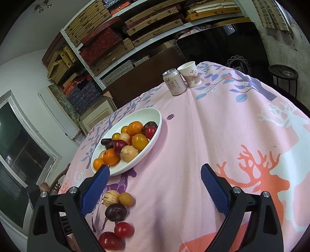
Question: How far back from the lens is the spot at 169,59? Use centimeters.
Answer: Around 98.0 cm

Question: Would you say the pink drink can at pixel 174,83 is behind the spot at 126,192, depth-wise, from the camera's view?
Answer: Yep

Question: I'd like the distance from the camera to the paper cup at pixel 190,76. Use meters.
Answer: Around 0.376 m

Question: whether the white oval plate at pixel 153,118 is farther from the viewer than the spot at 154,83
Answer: Nope

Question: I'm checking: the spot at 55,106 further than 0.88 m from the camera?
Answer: Yep

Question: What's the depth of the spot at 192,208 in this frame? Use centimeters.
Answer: Around 13.4 cm

